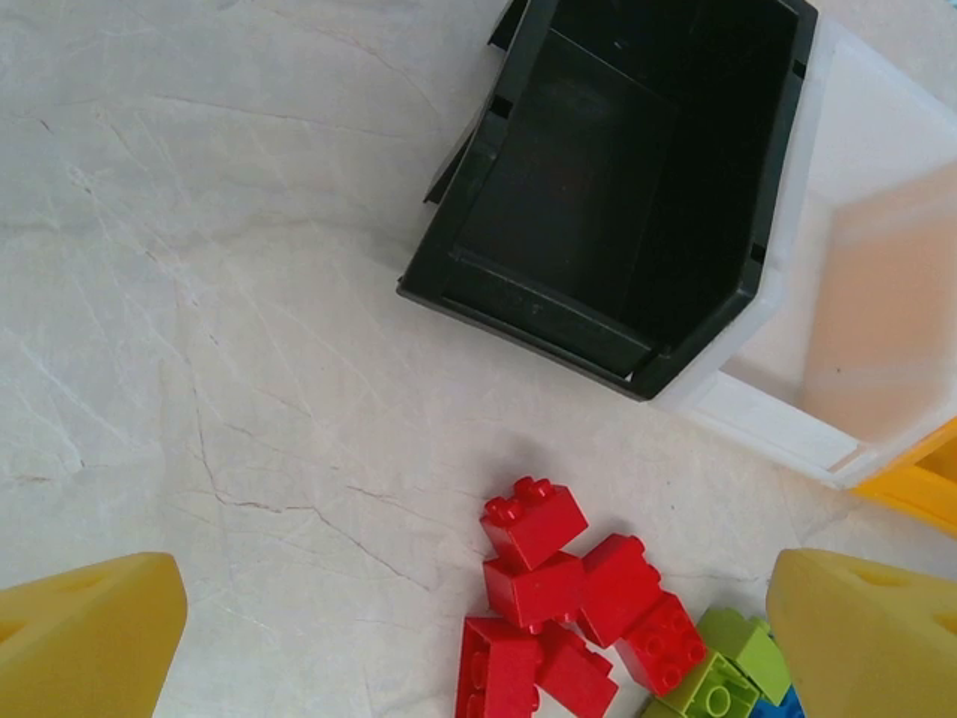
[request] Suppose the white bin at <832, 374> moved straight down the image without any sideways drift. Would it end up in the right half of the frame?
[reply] yes
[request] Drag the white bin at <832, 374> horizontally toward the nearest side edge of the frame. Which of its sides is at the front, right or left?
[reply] right
